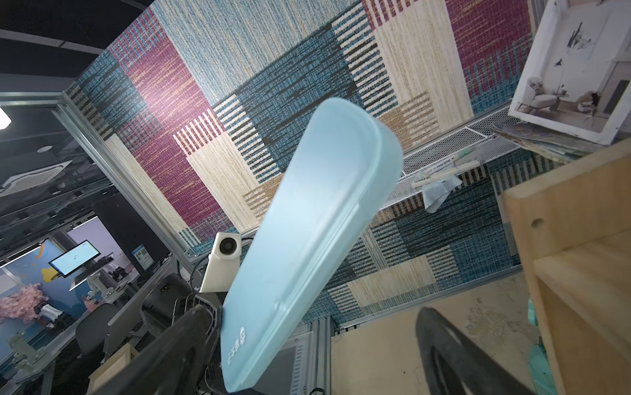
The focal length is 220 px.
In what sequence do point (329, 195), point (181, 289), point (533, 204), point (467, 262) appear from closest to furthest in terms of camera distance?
point (329, 195)
point (533, 204)
point (181, 289)
point (467, 262)

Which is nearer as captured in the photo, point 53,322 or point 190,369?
point 190,369

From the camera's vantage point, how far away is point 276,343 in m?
0.157

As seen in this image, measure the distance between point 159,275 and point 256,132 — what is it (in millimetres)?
590

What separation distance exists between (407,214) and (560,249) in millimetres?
469

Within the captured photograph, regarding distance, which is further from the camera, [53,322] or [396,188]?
[53,322]

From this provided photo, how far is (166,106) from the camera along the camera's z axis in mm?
549

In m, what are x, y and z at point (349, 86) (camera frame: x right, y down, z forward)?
(0.087, -0.232, 0.506)

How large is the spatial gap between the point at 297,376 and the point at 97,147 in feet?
2.680

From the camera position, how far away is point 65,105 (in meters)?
0.559

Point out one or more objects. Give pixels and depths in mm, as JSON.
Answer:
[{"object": "teal case", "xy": [307, 239], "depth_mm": 132}]

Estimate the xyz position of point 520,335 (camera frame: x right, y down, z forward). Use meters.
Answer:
(0.451, 0.281, 0.478)

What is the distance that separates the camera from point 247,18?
18.51 inches

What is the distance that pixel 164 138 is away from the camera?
58.1 cm

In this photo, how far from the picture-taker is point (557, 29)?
0.326 metres

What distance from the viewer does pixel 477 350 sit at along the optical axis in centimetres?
6.9

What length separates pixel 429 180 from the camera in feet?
1.558

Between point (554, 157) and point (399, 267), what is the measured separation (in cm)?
47.2
